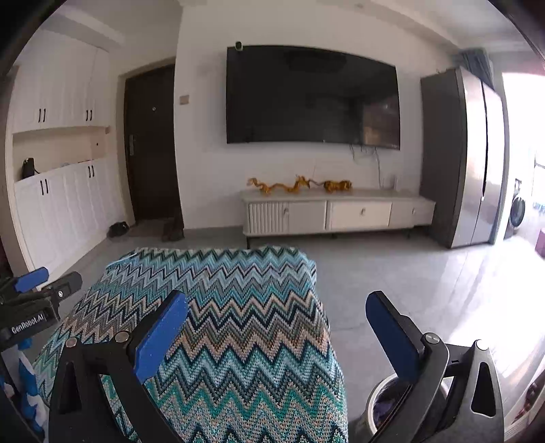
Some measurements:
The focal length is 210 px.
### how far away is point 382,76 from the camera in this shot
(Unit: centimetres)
Approx. 135.2 cm.

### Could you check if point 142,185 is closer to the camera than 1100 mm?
Nope.

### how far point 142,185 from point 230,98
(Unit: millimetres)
Approx. 1662 mm.

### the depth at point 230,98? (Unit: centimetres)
Approx. 138.8 cm.

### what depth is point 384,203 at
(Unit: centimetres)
Approx. 158.5 cm.

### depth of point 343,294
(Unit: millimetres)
Approx. 1097 mm.

